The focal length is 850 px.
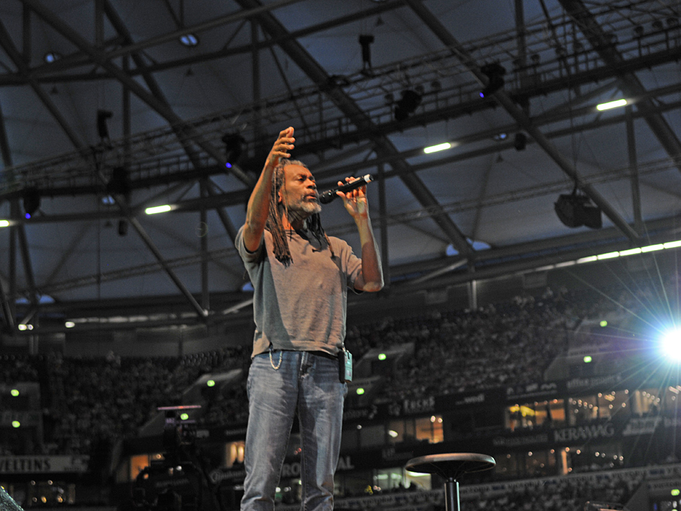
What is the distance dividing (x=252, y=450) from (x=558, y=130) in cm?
1756

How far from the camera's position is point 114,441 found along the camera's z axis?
27.0 metres

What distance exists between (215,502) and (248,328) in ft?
76.0

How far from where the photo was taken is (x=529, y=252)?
26937 millimetres

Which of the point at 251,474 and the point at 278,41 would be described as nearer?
the point at 251,474

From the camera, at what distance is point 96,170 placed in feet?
59.1

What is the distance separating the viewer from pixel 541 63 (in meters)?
15.1

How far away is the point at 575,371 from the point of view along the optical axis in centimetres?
2260

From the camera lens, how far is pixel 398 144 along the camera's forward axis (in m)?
20.9

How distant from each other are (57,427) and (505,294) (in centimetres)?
1536

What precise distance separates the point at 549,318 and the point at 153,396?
1391 centimetres

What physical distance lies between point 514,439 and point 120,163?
11.8 metres

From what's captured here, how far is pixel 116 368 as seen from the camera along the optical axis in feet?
101

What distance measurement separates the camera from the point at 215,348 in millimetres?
33076

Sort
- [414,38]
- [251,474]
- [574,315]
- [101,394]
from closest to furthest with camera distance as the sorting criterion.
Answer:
1. [251,474]
2. [414,38]
3. [574,315]
4. [101,394]

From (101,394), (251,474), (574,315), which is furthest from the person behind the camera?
(101,394)

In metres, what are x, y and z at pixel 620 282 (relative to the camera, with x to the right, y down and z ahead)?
(8.53, 0.81, 26.12)

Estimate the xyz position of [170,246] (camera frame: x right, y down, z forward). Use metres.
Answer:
(-5.37, -0.28, 26.85)

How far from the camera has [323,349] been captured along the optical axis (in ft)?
9.78

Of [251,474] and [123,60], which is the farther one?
[123,60]

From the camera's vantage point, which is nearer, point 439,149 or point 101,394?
point 439,149

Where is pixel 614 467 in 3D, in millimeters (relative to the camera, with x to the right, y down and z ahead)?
(5686, 4401, 17806)

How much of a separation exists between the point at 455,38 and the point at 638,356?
921 cm
